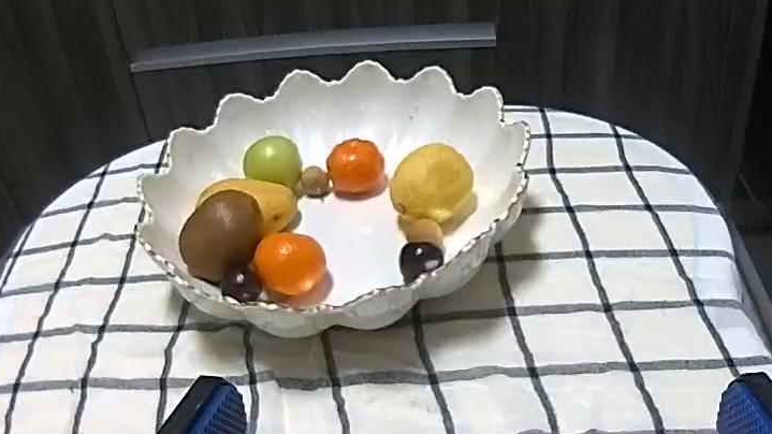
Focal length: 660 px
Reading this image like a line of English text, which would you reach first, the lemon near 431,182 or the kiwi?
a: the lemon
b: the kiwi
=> b
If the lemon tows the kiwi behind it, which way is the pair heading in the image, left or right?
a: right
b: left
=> a
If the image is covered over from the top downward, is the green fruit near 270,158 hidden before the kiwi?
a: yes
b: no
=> a
